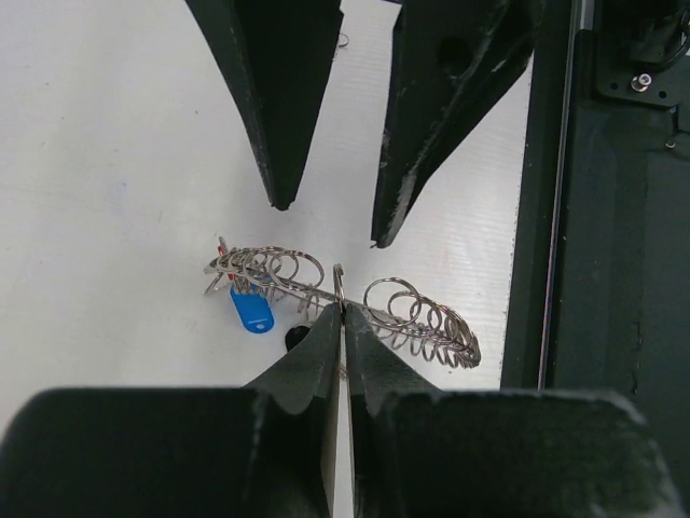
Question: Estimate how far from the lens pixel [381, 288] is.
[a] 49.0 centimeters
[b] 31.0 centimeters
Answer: [b]

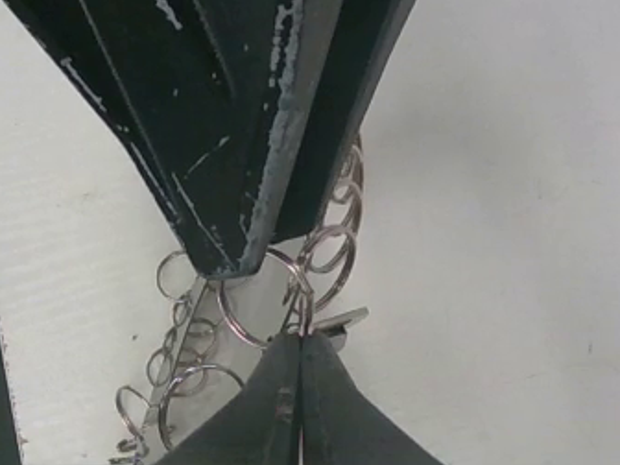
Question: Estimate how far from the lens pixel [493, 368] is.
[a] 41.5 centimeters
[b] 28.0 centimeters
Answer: [b]

